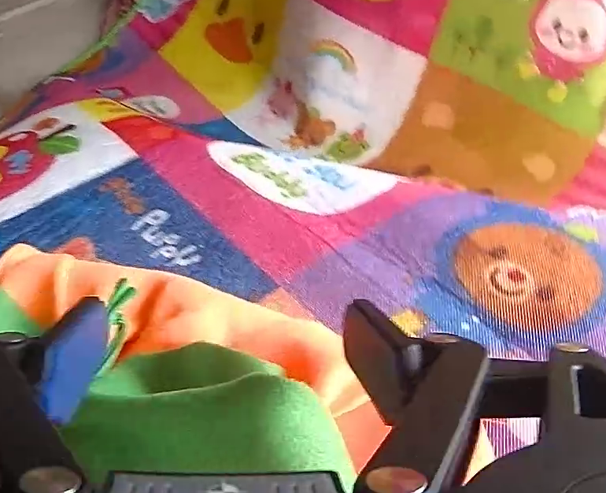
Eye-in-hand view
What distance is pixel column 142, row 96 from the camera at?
Pixel column 142, row 96 is at a depth of 0.740 meters.
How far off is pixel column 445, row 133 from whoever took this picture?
The camera sees pixel column 445, row 133 at a depth of 0.591 meters.
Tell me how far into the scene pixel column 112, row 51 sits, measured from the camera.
Pixel column 112, row 51 is at a depth of 0.826 meters.
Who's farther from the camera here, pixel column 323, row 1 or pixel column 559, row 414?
Between pixel column 323, row 1 and pixel column 559, row 414, the more distant from the lens is pixel column 323, row 1.
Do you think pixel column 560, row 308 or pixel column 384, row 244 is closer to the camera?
In the depth comparison of pixel column 560, row 308 and pixel column 384, row 244, the closer one is pixel column 560, row 308.
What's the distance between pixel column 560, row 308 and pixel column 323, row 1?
A string stretched from pixel column 560, row 308 to pixel column 323, row 1 would measure 0.441 meters.
